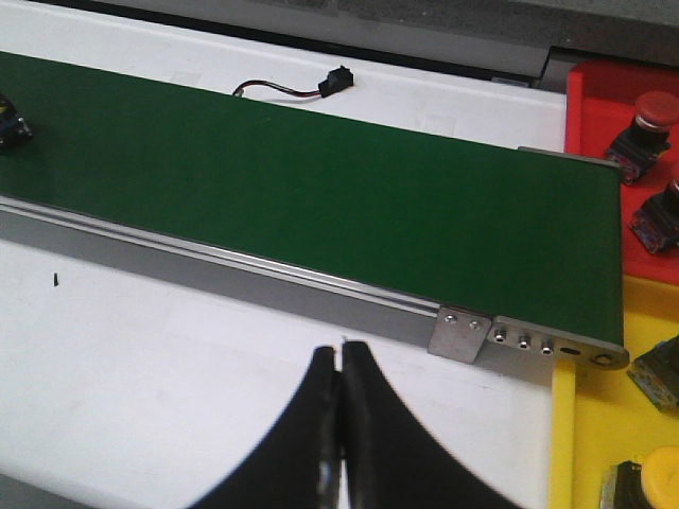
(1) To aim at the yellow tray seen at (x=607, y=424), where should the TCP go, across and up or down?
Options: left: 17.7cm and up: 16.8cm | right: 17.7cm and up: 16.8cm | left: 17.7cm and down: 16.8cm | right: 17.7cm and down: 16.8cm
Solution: right: 17.7cm and down: 16.8cm
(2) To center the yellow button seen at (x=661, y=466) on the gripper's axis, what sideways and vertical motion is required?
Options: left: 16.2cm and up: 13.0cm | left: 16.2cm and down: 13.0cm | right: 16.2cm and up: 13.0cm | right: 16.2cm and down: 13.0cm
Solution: right: 16.2cm and down: 13.0cm
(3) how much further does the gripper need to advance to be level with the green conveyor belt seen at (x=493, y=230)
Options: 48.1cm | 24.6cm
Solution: 24.6cm
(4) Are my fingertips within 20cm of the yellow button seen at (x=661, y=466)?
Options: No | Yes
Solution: No
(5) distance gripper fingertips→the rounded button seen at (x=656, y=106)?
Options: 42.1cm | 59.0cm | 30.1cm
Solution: 42.1cm
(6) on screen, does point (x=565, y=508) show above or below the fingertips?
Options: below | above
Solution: below
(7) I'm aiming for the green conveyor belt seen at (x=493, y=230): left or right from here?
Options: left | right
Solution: right
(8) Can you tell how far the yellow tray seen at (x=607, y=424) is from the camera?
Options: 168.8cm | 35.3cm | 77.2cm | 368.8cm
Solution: 35.3cm
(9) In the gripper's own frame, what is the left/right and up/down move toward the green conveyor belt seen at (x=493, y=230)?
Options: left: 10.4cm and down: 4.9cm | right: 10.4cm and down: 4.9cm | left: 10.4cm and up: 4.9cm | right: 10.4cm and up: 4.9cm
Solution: right: 10.4cm and down: 4.9cm
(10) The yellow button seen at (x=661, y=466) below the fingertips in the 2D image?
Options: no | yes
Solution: yes
